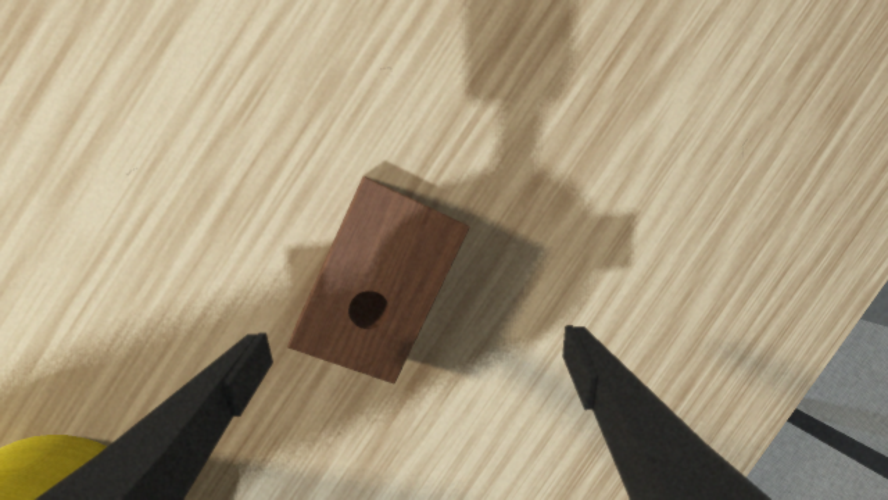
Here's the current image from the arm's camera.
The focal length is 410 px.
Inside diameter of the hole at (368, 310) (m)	0.013
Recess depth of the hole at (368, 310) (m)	0.011
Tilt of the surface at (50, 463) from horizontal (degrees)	81
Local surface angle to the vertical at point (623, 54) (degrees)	90
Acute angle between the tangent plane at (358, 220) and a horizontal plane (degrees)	0
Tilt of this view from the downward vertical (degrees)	16
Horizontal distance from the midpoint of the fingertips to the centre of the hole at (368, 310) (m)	0.011
